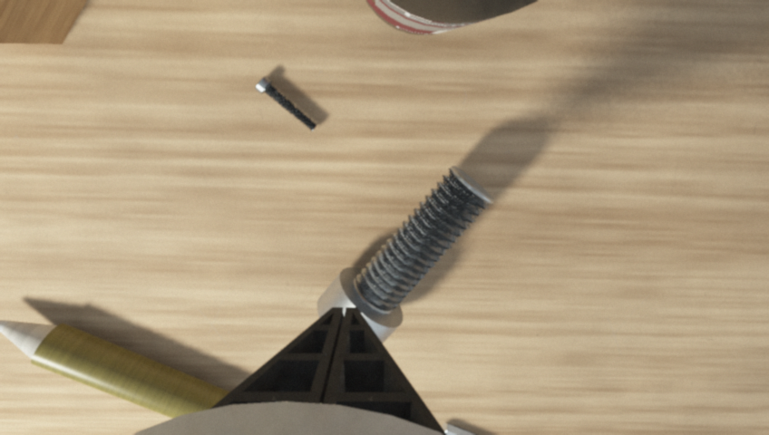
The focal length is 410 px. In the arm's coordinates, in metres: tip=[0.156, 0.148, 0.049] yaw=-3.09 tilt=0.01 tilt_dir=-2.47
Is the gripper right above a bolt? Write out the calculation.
Bolt: at (408, 254)
Spot straight below the gripper: (357, 227)
Error right in the picture: about 0.019 m
Error up in the picture: about 0.000 m
Picture right, in the arm's axes = (cos(yaw), sin(yaw)) = (cos(-3.09), sin(-3.09)) = (-0.999, -0.052)
Picture up, in the arm's axes = (-sin(yaw), cos(yaw)) = (0.052, -0.999)
Move = error right * picture right + error up * picture up = 0.019 * (-0.999, -0.052) + 0.000 * (0.052, -0.999) = (-0.019, -0.001) m
New position = tip + move = (0.156, 0.148) + (-0.019, -0.001) = (0.137, 0.147) m
Distance to move = sqrt((-0.019)^2 + (-0.001)^2) = 0.019 m
Lined up (within 0.02 m)? 0.019 < 0.02, so yes
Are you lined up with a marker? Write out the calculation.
Marker: at (111, 368)
Spot straight below the gripper: (357, 227)
Error right in the picture: about -0.104 m
Error up in the picture: about -0.059 m
Picture right, in the arm's axes = (cos(yaw), sin(yaw)) = (cos(-3.09), sin(-3.09)) = (-0.999, -0.052)
Picture up, in the arm's axes = (-sin(yaw), cos(yaw)) = (0.052, -0.999)
Move = error right * picture right + error up * picture up = -0.104 * (-0.999, -0.052) + (-0.059) * (0.052, -0.999) = (0.101, 0.064) m
New position = tip + move = (0.156, 0.148) + (0.101, 0.064) = (0.257, 0.212) m
Distance to move = sqrt(0.101^2 + 0.064^2) = 0.120 m
Lined up (within 0.02 m)? 0.120 >= 0.02, so no
